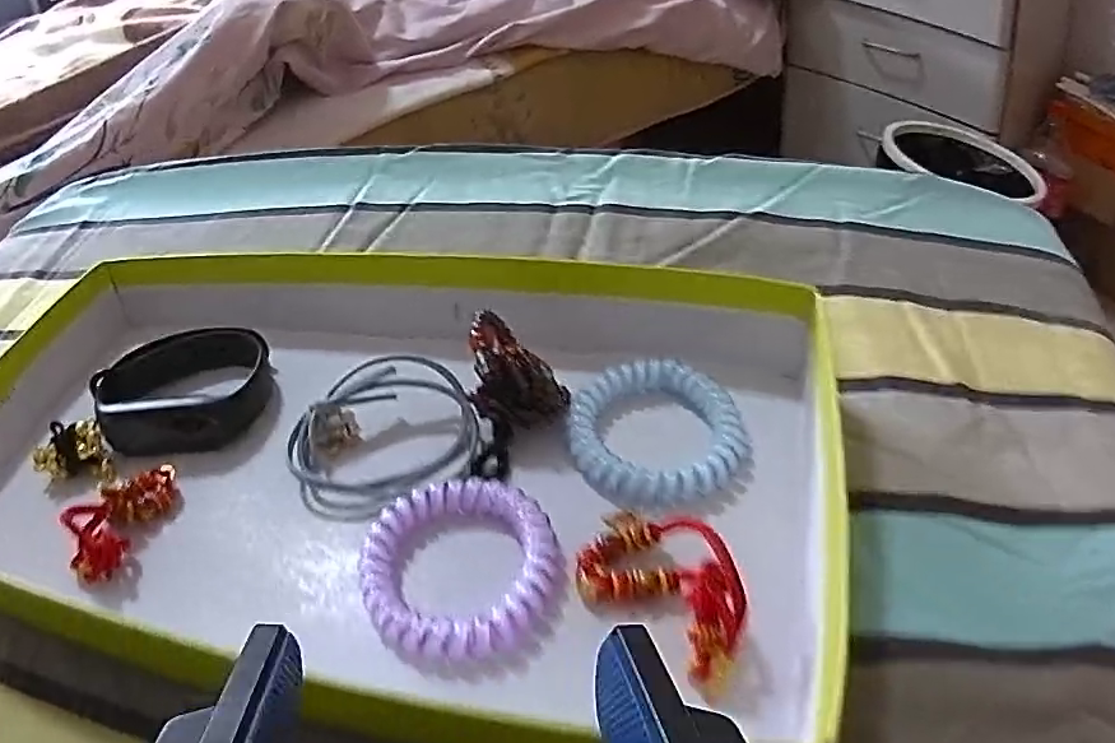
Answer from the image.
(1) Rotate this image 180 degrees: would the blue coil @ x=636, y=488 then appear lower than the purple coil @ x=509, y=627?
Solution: yes
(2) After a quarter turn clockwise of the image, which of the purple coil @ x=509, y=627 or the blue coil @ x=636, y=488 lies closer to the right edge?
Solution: the blue coil
